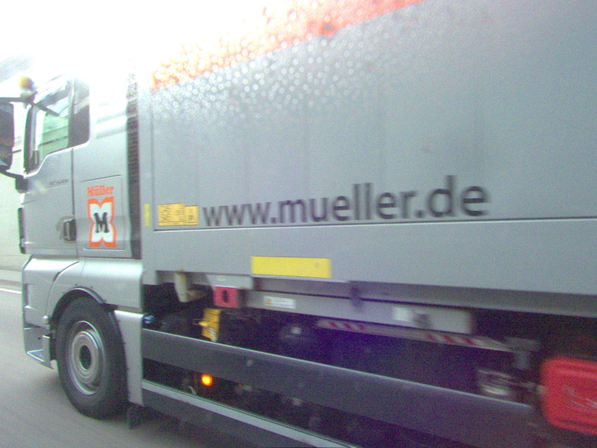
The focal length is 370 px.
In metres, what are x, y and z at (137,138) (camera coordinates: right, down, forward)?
(-1.11, -0.57, 2.56)

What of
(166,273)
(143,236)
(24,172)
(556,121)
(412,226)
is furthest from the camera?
(24,172)

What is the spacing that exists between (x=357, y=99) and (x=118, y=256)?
2082 millimetres

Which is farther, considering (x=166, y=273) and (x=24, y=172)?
(x=24, y=172)

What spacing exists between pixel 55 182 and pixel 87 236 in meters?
0.66

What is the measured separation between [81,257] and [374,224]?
2648mm

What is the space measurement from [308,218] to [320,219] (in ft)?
0.19

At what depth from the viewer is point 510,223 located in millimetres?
1280

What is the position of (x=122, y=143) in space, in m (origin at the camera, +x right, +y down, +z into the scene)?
(-1.31, -0.58, 2.77)

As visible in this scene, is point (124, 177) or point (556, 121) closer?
point (556, 121)

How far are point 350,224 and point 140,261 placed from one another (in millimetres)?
1645

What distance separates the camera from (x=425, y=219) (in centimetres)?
149

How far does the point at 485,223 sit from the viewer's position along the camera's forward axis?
4.29 feet

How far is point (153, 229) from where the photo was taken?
247 cm

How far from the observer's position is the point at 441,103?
4.48ft

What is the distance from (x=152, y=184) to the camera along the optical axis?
250 cm

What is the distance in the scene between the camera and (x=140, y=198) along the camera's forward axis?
2.54m

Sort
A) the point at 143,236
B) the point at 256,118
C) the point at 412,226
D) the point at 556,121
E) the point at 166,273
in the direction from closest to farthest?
the point at 556,121 < the point at 412,226 < the point at 256,118 < the point at 166,273 < the point at 143,236

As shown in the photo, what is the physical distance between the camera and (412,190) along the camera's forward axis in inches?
62.7

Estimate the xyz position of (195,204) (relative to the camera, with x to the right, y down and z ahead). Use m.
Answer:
(-0.63, -0.12, 2.27)

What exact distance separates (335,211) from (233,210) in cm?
64

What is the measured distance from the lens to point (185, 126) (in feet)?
7.56

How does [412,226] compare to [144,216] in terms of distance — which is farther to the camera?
[144,216]
